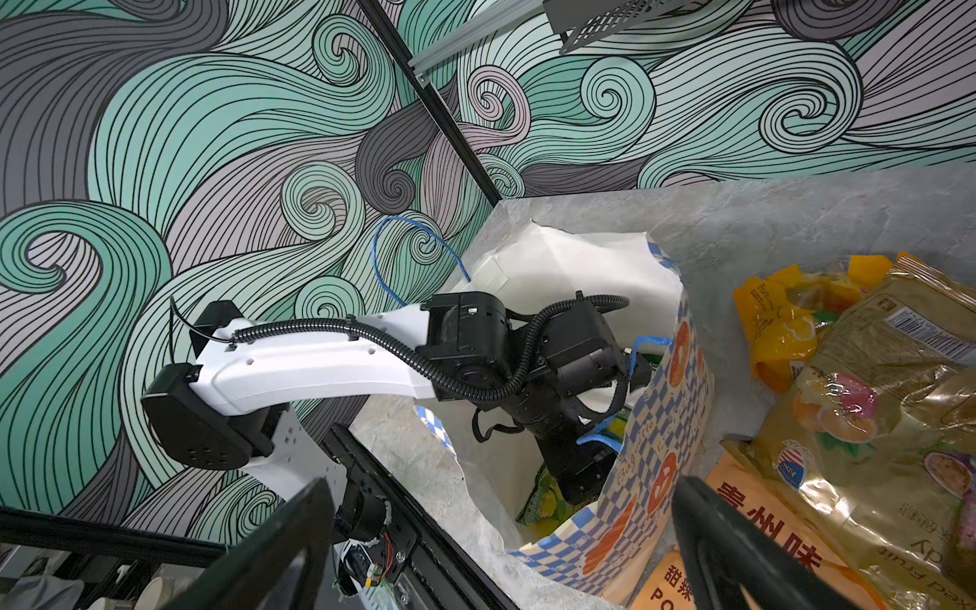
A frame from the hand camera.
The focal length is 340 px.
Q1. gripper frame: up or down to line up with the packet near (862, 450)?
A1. In gripper coordinates, pointing straight at the packet near (862, 450) requires the gripper to move down.

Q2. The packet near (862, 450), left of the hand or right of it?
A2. In the photo, the packet near (862, 450) is found to the right of the gripper.

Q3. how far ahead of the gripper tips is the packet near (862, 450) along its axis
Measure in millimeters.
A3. The forward offset of the packet near (862, 450) from the gripper's fingertips along the approach axis is 142 mm.

